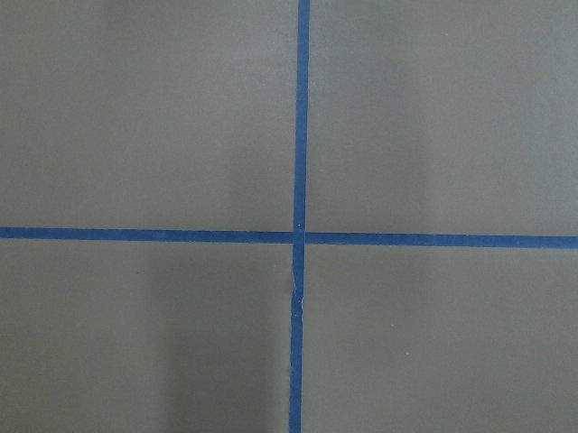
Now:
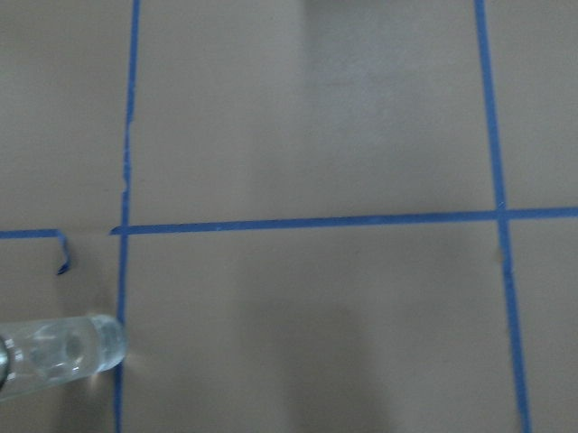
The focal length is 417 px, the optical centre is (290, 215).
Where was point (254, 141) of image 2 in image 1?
[31, 129]
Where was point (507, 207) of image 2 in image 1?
[304, 230]
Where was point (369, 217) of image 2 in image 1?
[155, 232]
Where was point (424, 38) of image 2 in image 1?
[239, 26]
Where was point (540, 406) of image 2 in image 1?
out of view
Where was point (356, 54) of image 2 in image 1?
[160, 36]
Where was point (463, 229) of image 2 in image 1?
[256, 252]
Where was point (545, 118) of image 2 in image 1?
[357, 133]
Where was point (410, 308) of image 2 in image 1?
[189, 339]
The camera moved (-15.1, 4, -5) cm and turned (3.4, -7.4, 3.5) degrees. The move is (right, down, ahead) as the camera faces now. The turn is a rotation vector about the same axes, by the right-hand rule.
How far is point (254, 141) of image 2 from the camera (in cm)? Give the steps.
In image 1: (31, 129)
Lens distortion: small
Without the rotation = (31, 129) rotated by (-3.4, 7.4, -3.5) degrees = (99, 173)
Parallax in x = 99 − 254 = -155 px
Pixels from centre = 99 − 290 = -191 px
Depth = (focal length × move right − pixels from centre × move ahead) / parallax = (417 × (-15.1) − (-191) × (-5)) / (-155) = (-6296.7 − 955) / (-155) = -7251.7 / (-155) = 46.8 cm
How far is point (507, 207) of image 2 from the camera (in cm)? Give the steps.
In image 1: (304, 230)
Lens distortion: small
Without the rotation = (304, 230) rotated by (-3.4, 7.4, -3.5) degrees = (360, 253)
Parallax in x = 360 − 507 = -147 px
Pixels from centre = 360 − 290 = 70 px
Depth = (focal length × move right − pixels from centre × move ahead) / parallax = (417 × (-15.1) − 70 × (-5)) / (-147) = (-6296.7 − (-350)) / (-147) = -5946.7 / (-147) = 40.5 cm
